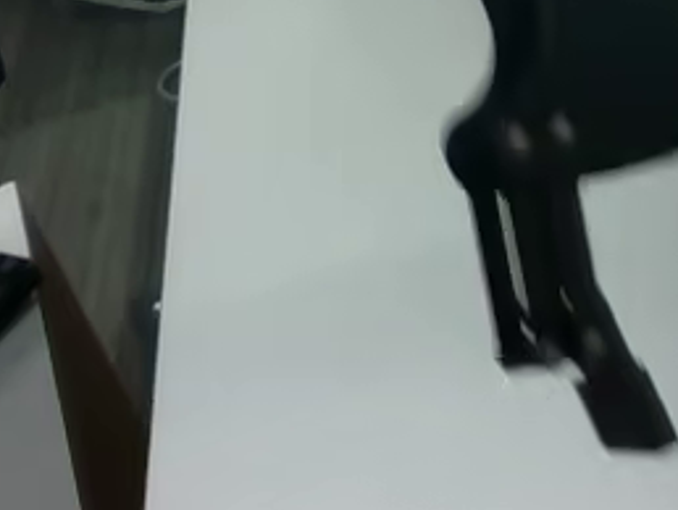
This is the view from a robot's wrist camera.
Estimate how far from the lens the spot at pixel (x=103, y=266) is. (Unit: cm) The depth is 184.6 cm.
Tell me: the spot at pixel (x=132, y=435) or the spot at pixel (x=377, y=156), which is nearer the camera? The spot at pixel (x=377, y=156).
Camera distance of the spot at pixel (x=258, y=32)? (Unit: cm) Maybe 68.2 cm.
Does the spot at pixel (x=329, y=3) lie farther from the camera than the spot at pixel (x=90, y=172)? No.
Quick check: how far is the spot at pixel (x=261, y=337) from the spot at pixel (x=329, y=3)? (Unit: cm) The distance is about 20.2 cm.
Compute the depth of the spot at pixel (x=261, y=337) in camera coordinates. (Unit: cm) The camera is 53.5 cm from the spot at pixel (x=261, y=337).
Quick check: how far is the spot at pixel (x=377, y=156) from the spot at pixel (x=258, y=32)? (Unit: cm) Around 11.9 cm.
